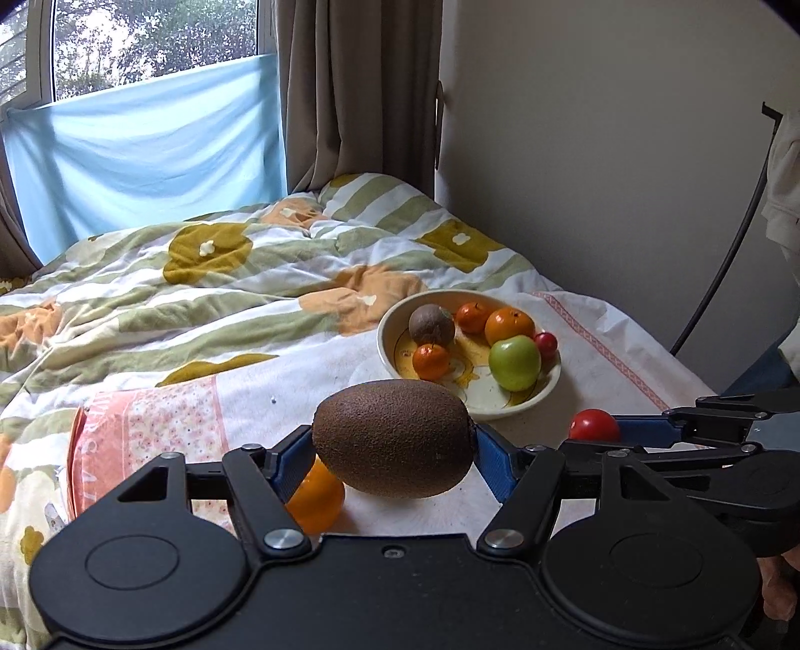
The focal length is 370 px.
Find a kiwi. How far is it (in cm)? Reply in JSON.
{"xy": [390, 436], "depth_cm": 12.4}
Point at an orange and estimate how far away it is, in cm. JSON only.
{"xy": [509, 321], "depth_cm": 39.2}
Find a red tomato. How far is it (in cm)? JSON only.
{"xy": [595, 425], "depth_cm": 18.2}
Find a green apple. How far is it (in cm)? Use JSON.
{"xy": [515, 359], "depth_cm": 34.7}
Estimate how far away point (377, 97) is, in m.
1.106
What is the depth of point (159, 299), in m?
0.750
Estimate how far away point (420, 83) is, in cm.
118.1
